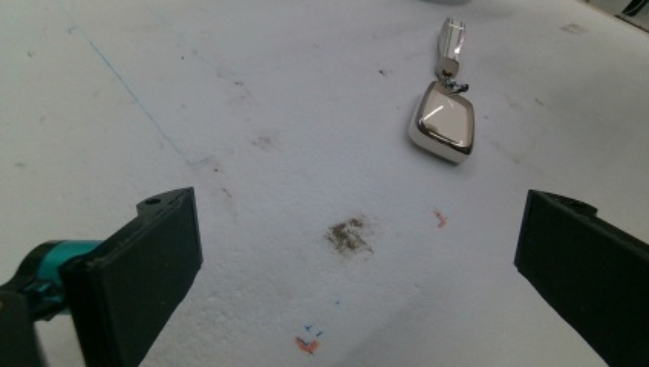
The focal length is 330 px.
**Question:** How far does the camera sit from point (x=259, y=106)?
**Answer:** 8.3 in

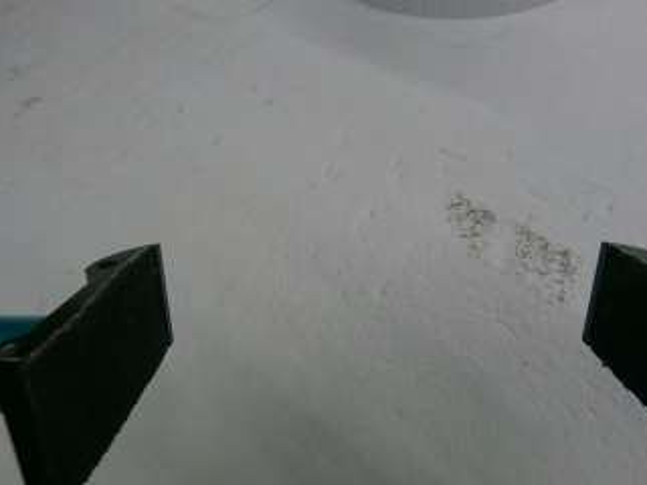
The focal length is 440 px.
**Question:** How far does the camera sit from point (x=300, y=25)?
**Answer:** 9.4 in

